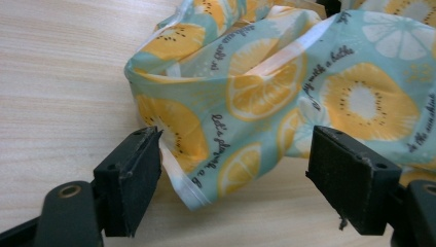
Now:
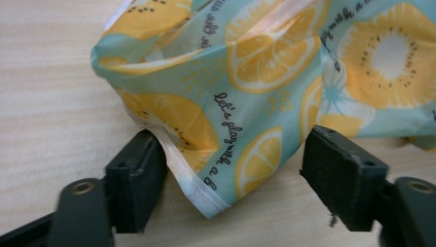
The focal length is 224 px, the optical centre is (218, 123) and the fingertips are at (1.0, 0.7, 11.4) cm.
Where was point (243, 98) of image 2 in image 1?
[234, 122]
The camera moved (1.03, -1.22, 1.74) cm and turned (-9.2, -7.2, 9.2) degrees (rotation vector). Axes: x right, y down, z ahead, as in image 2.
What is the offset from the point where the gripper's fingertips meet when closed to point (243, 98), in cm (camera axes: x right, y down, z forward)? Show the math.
Same point in image 1: (234, 122)
Lens distortion: small
Without the rotation = (234, 122) rotated by (9.2, 7.2, -9.2) degrees = (260, 81)
Parallax in x = 260 − 243 = 17 px
Pixels from centre = 260 − 218 = 42 px
Depth = (focal length × move right − pixels from centre × move ahead) / parallax = (224 × 1.03 − 42 × 1.74) / 17 = (230.72 − 73.08) / 17 = 157.64 / 17 = 9.3 cm
Right of the camera = (x − centre x) × depth / focal length = (243 − 218) × 9.3 / 224 = 1.0 cm
Down from the camera = (y − centre y) × depth / focal length = (98 − 123) × 9.3 / 224 = -1.0 cm
Offset = (right, down, depth) − fingertips = (1.0, -1.0, 9.3) − (1.0, 0.7, 11.4) = (0.0, -1.7, -2.1) cm
Between the fingers? no
